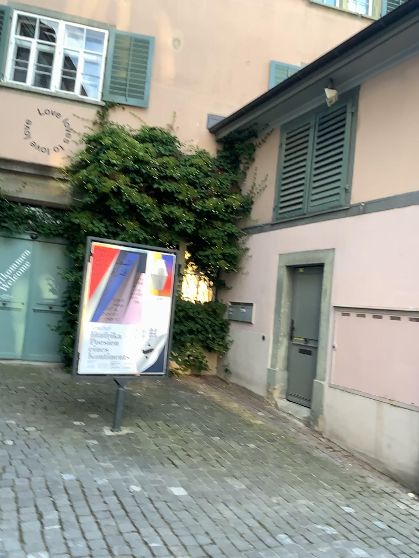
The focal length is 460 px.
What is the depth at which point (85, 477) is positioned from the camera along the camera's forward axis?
3451 millimetres

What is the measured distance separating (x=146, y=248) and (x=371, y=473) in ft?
10.6

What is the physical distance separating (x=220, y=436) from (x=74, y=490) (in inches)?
78.5

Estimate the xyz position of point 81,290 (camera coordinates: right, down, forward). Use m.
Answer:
(-1.27, 0.17, 4.62)

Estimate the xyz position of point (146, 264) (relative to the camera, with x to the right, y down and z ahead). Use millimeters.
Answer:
(-669, -98, 4973)

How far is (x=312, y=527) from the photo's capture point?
3.31 meters

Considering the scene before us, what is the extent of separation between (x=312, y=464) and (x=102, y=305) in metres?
2.60

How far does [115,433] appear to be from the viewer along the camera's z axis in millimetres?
4418

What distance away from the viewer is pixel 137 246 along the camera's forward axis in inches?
196

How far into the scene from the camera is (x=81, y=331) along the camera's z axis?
15.0ft

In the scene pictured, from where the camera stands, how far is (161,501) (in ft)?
10.7

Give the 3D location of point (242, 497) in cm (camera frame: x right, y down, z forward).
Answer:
(26, 173, 359)

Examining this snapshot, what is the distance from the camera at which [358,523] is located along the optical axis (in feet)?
11.5

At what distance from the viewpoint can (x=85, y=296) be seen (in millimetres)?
4594

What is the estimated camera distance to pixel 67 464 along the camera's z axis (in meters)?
3.63
